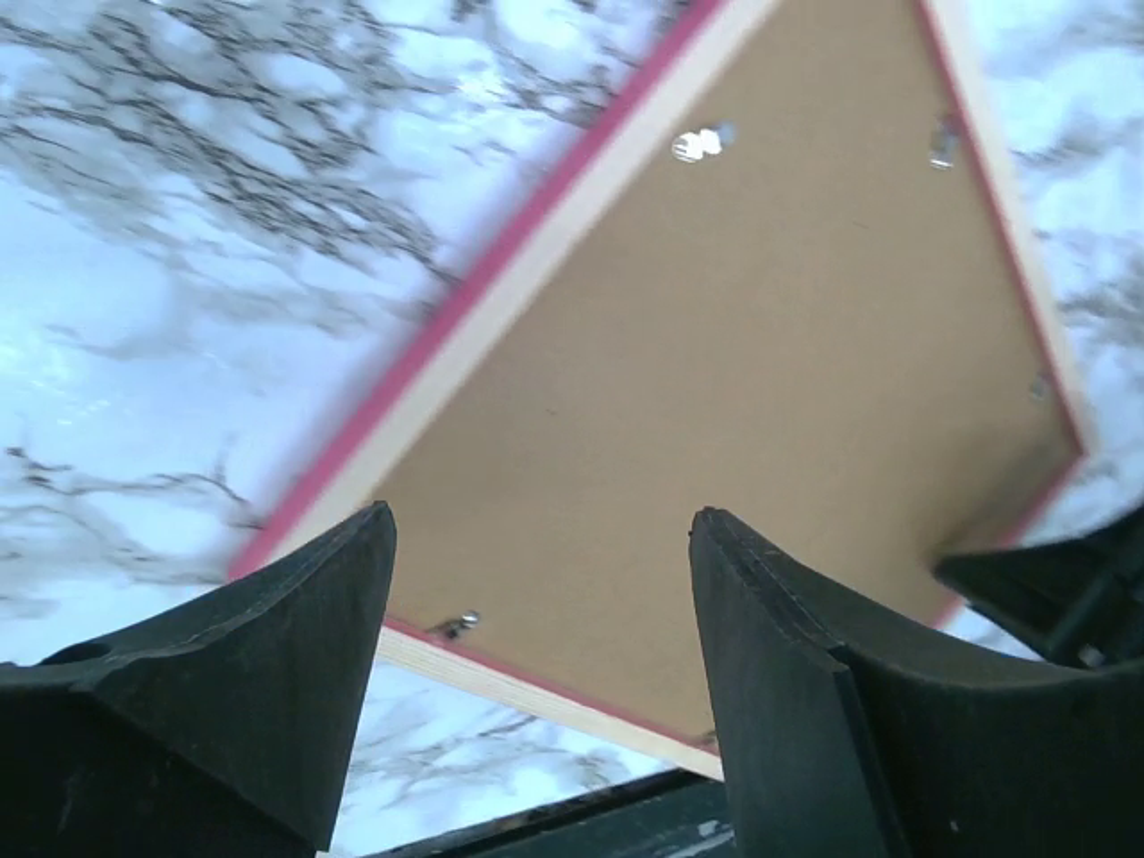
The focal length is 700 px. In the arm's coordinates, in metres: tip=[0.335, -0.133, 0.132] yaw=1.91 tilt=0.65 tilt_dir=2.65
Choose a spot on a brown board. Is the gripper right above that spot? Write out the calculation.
Brown board: pixel (783, 338)
Going straight down, the gripper lands at: (395, 364)
Gap right in the image ≈ 0.174 m
Gap up in the image ≈ -0.017 m (as if seen from straight overhead; perspective puts the point's pixel above the landing spot)
Image right, in the arm's axes = (cos(yaw), sin(yaw)) = (cos(1.91), sin(1.91)) = (-0.333, 0.943)
Image up, in the arm's axes = (-sin(yaw), cos(yaw)) = (-0.943, -0.333)
Move = gap right × image right + gap up × image up = 0.174 × (-0.333, 0.943) + (-0.017) × (-0.943, -0.333) = (-0.042, 0.170) m
Target = tip + move = (0.335, -0.133) + (-0.042, 0.170) = (0.293, 0.037) m
Distance to move = √((-0.042)² + 0.170²) = 0.175 m
Lined up (within 0.02 m)? 0.175 ≥ 0.02, so no
